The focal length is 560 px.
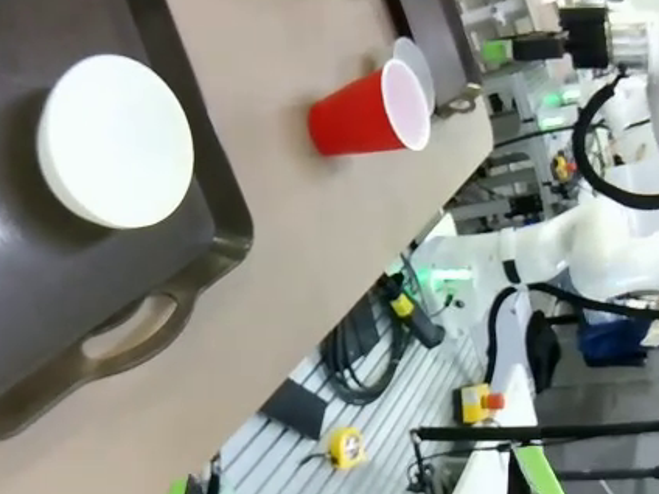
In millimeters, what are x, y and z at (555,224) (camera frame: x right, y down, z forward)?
(432, -44, 1019)

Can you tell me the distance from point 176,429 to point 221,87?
30.0 cm

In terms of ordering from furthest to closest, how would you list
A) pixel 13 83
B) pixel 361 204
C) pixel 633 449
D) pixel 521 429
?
1. pixel 633 449
2. pixel 521 429
3. pixel 361 204
4. pixel 13 83

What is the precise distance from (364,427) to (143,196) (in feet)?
2.136

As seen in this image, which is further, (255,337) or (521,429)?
(521,429)

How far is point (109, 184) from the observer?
1.053 ft

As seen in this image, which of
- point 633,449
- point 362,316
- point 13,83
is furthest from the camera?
point 633,449

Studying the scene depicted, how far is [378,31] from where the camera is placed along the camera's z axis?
792mm

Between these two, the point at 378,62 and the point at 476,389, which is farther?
the point at 476,389

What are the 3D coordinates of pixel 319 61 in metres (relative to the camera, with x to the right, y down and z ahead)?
(-0.012, -0.220, 0.644)

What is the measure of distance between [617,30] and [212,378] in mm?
623

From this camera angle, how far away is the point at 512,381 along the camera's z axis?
133.0 centimetres

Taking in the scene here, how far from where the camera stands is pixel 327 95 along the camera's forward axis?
60.5cm

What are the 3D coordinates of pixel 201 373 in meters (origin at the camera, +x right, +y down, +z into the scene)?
(-0.102, 0.100, 0.433)

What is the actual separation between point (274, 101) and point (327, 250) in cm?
16.7

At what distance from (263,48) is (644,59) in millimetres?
475

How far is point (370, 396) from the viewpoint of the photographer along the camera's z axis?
89.5 cm

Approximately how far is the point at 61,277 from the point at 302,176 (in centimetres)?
30.0

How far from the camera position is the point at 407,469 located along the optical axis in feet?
3.199

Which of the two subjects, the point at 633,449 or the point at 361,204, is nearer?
the point at 361,204

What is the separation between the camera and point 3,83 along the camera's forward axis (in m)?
0.314

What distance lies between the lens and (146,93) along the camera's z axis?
0.354 m

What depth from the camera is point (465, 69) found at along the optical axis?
1076mm
